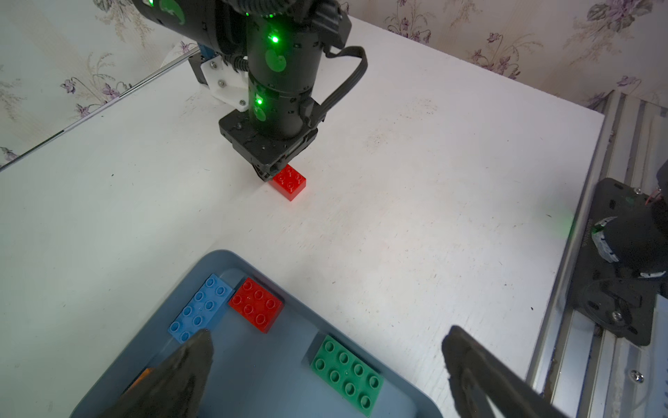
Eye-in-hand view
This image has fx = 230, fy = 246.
Q: Which lateral direction increases the gripper's distance from the red square lego brick @ (288, 182)?
A: Right
Q: Would the gripper's fingertips need to travel more than 6 inches in a straight line to reach the blue-grey tray @ (253, 379)? Write 1 for yes and 0 for no.
A: 1
Q: With the red square lego brick @ (288, 182) as the fixed target, is the blue-grey tray @ (253, 379) moved down or up in the image?
A: Up
Q: fingertips short of the red square lego brick @ (288, 182) after moving the gripper 4 inches forward? Write 1 for yes and 0 for no.
A: 1
